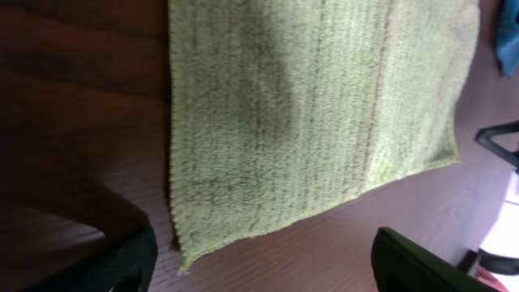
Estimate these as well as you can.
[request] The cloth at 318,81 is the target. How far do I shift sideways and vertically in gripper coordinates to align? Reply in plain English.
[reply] To line the gripper up with the cloth at 318,81 in its own frame, it should move 30mm to the right and 42mm up.
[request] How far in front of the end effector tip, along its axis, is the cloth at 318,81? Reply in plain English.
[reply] The forward distance from the fingertips along the gripper's pointing direction to the cloth at 318,81 is 67mm.
